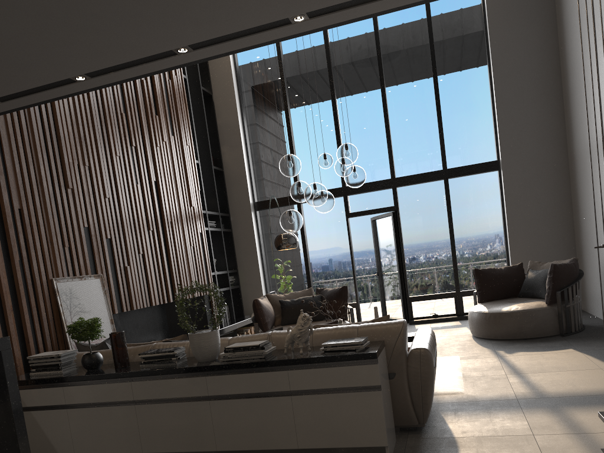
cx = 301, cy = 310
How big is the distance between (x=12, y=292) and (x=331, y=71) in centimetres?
664

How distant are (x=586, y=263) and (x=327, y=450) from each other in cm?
601

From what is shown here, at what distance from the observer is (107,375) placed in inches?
143

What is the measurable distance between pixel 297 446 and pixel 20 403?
68.4 inches

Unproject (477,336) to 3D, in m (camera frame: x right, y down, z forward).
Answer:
(2.32, 0.34, 6.82)

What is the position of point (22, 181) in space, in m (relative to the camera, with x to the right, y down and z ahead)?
(-2.53, -1.17, 4.66)

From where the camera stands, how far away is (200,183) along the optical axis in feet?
27.9

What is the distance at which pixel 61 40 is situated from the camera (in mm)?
2800

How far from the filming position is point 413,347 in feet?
11.6

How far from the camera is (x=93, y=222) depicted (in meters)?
5.54

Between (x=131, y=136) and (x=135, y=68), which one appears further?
(x=131, y=136)

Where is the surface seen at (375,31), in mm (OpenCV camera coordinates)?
(1221, -4640, 8586)

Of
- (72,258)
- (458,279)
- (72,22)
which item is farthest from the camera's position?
(458,279)

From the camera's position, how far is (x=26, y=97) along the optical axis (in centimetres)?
351

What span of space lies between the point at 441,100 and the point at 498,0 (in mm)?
1586

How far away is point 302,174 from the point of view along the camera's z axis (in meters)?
9.31

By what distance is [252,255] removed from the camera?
31.1 feet

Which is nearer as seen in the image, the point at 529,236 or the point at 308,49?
the point at 529,236

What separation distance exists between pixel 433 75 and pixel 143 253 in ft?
18.2

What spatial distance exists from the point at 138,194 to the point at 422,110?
16.4 ft

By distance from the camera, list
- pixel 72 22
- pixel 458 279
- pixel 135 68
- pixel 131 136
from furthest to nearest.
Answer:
pixel 458 279, pixel 131 136, pixel 135 68, pixel 72 22

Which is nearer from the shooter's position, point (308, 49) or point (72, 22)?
point (72, 22)

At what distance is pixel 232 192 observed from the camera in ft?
30.9
